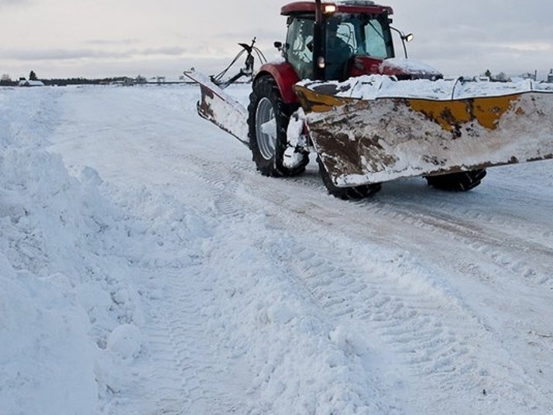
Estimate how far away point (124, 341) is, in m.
3.199
